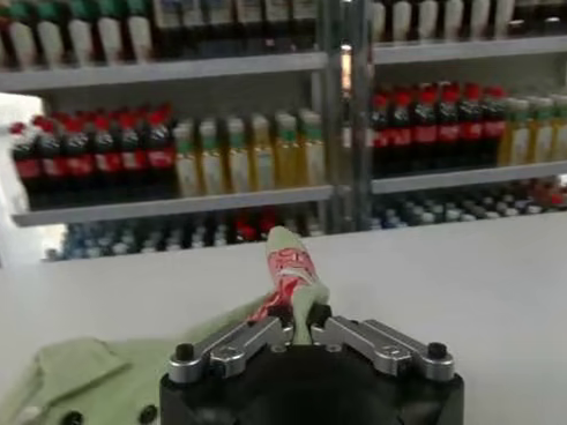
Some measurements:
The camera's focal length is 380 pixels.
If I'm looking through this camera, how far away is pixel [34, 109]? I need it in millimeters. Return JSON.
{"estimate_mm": 1368}

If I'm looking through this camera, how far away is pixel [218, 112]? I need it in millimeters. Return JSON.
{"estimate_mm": 1309}

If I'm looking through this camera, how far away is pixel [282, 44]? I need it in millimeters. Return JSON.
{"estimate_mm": 1033}

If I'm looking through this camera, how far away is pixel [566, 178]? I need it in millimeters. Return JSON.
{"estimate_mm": 1723}

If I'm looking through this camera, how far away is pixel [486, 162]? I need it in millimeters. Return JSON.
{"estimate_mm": 1171}

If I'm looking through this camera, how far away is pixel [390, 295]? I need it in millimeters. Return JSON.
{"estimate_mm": 437}

